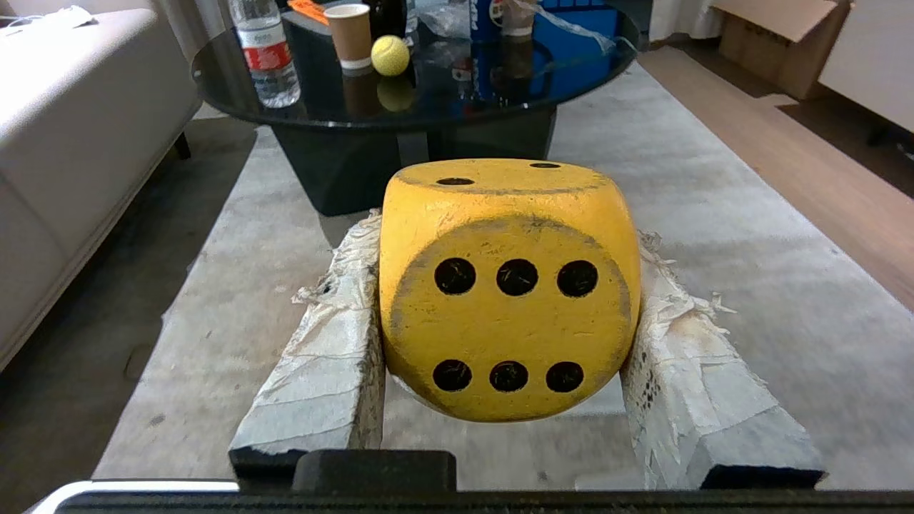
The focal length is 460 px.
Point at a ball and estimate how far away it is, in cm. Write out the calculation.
Position in the image: (390, 55)
Edges: (390, 35), (390, 76)
Span in pixels = 76 − 35 = 41 px
Actual span ≈ 6.6 cm
Distance from the camera = focal length × actual span ÷ span in pixels = 460 × 6.6 ÷ 41 = 74.0 cm
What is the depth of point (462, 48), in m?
0.914
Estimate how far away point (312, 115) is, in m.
0.713
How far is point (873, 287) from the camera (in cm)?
96.5
